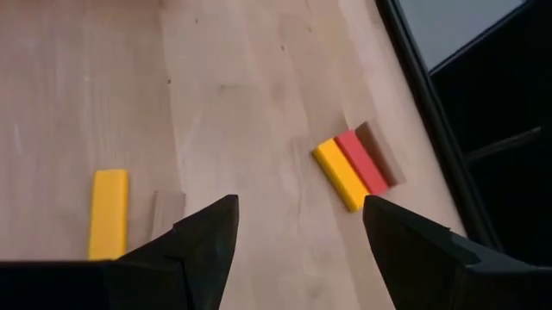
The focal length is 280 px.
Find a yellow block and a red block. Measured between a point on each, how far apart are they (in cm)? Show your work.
Yellow block: pixel (332, 160), depth ≈ 28.0 cm
Red block: pixel (360, 162), depth ≈ 28.8 cm
Gap in the image plane ≈ 3.1 cm
Depth gap = 28.8 − 28.0 = 0.8 cm
Distance = √(gap in the image plane² + depth gap²) = √(3.1² + 0.8²) = 3.2 cm
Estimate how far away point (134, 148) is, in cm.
24.2
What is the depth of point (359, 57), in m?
0.358
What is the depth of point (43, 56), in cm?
24.6
